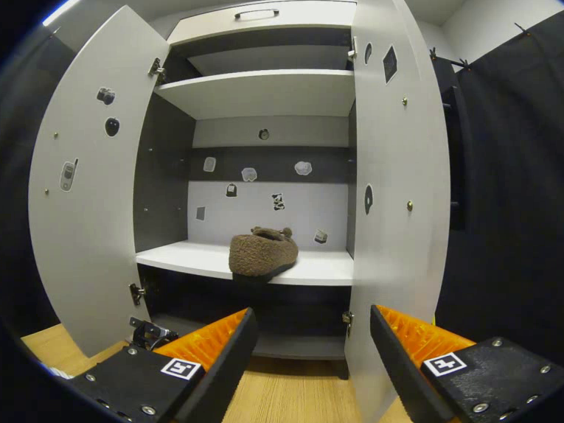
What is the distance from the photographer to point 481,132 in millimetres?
691

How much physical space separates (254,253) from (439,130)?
1.032ft

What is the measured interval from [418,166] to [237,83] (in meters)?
0.473

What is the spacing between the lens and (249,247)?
365mm

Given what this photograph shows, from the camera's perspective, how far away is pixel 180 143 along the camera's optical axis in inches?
25.90

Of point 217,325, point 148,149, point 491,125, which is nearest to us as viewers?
point 217,325

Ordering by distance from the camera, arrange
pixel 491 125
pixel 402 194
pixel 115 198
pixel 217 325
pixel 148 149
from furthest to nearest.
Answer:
pixel 491 125, pixel 148 149, pixel 115 198, pixel 402 194, pixel 217 325

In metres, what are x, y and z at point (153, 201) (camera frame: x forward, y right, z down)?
(0.559, -0.342, -0.025)

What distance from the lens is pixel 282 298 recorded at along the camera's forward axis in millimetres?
723

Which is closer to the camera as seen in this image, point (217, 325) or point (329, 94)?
point (217, 325)

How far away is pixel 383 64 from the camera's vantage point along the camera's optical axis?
20.0 cm

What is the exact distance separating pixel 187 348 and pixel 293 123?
724 mm

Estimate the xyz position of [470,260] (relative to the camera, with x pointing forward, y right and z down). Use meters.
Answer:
(0.734, 0.774, 0.251)

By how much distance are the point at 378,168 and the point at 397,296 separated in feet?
0.546

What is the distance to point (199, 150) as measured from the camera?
0.736 m

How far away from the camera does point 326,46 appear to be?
1.526ft

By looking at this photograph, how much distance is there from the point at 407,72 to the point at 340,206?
562mm

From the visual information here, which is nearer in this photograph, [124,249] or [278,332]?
[124,249]

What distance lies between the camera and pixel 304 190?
702 millimetres

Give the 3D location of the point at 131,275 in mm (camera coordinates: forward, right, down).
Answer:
(447, -352, 172)

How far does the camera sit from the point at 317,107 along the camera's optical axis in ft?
1.978

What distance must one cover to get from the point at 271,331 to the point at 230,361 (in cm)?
52.3
